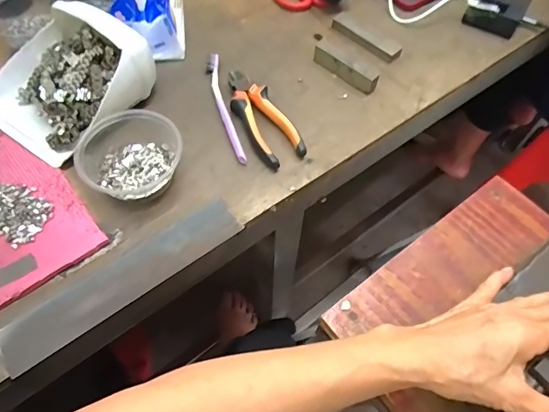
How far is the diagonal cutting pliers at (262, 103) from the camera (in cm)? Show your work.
Edge pixels: (228, 79), (279, 166)
True span parallel to the image plane ≈ 12.4 cm
Span in pixels = sqrt((279 - 228)^2 + (166 - 79)^2) = 101 px
Focal length ≈ 420 px
Distance = focal length * true span / span in pixels = 420 * 12.4 / 101 = 51.6 cm
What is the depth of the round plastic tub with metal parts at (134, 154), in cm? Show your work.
Edge pixels: (73, 154), (181, 154)
True span parallel to the image plane ≈ 11.9 cm
Span in pixels = 181 - 73 = 108 px
Distance = focal length * true span / span in pixels = 420 * 11.9 / 108 = 46.3 cm
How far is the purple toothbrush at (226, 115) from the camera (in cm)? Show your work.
Edge pixels: (210, 55), (240, 163)
True span parallel to the image plane ≈ 14.1 cm
Span in pixels = sqrt((240 - 210)^2 + (163 - 55)^2) = 112 px
Distance = focal length * true span / span in pixels = 420 * 14.1 / 112 = 52.9 cm
